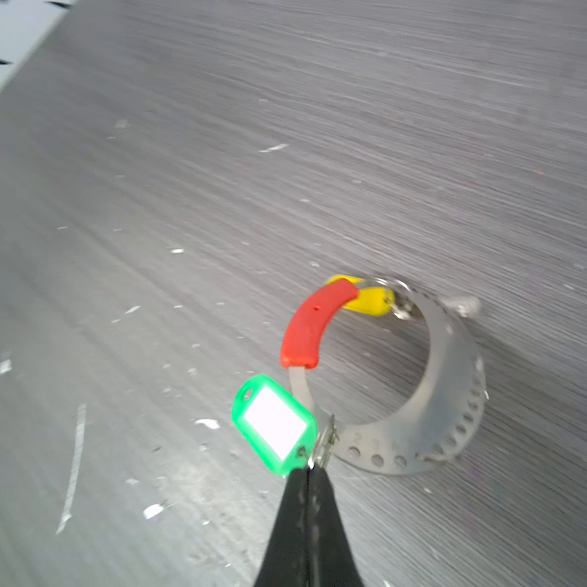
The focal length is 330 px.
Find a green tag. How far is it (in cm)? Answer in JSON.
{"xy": [273, 424], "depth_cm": 11.8}
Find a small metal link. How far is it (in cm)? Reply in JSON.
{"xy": [319, 446], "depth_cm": 11.4}
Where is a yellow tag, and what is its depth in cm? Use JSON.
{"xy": [372, 300], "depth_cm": 21.4}
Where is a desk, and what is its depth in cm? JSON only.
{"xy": [571, 152], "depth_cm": 22.1}
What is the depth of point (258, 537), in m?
0.19
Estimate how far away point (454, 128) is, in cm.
24.9
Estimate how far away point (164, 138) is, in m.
0.33
